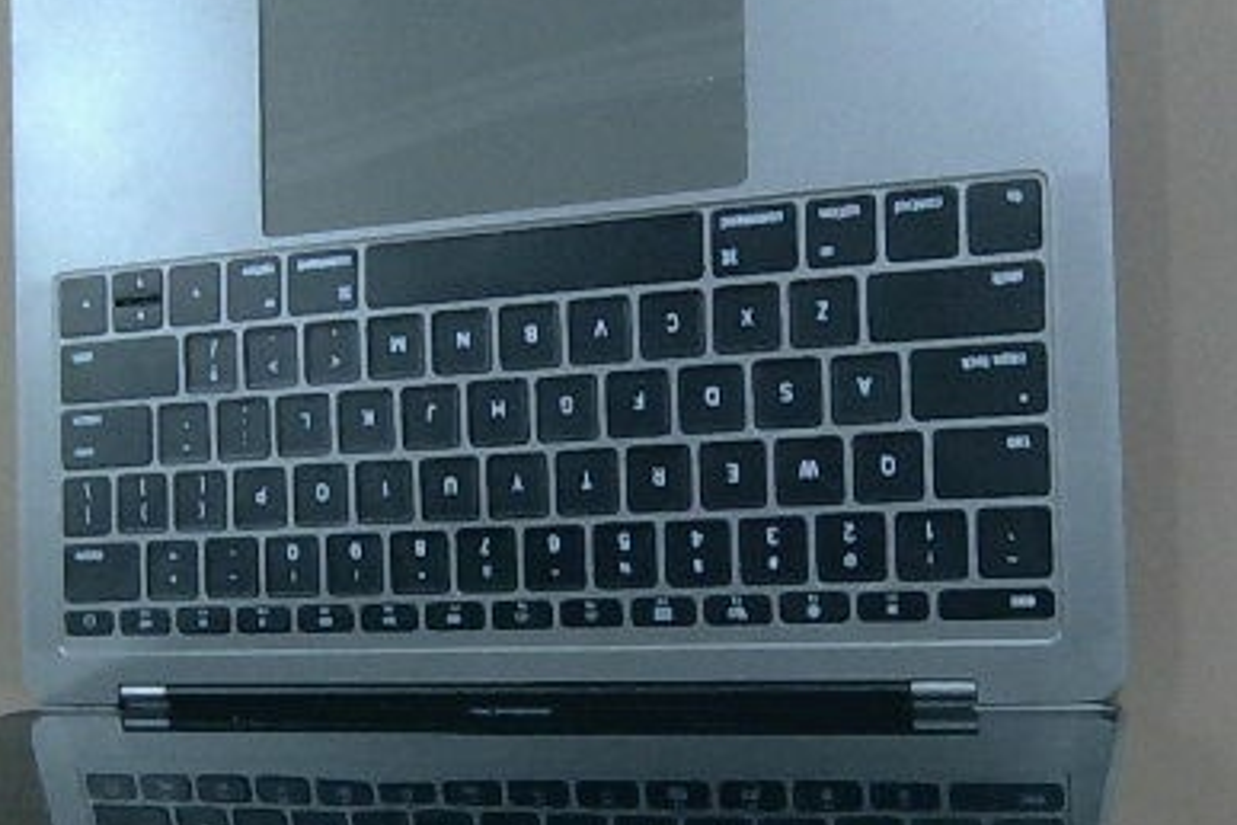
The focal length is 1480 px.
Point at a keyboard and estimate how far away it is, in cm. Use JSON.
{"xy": [762, 410], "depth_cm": 35.7}
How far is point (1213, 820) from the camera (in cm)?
33.3
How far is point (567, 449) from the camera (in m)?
0.372
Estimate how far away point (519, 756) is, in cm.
34.4
